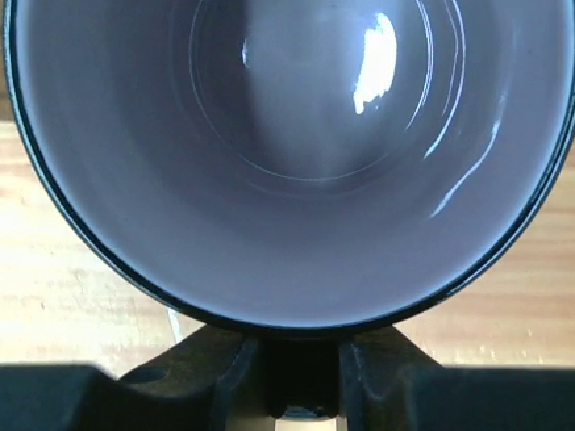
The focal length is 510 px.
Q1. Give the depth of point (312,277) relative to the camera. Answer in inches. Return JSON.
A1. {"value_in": 4.0}

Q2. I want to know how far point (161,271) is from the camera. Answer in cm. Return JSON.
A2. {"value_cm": 9.3}

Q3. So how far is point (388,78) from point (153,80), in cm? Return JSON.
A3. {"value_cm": 6.1}

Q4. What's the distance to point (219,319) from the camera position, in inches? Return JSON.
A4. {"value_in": 3.7}

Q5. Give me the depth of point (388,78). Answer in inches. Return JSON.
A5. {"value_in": 5.3}

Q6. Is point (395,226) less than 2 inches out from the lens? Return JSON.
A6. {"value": false}

